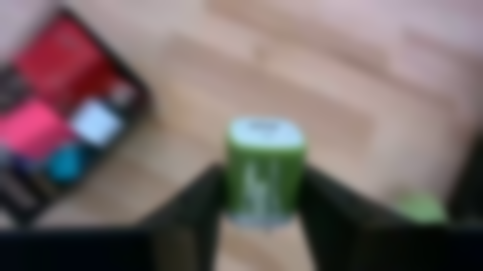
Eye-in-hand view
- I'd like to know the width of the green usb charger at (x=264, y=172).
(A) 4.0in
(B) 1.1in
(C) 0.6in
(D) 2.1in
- B
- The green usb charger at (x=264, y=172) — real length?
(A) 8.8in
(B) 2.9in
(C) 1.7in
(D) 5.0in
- C
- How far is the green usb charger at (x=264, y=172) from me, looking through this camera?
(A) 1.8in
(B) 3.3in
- B
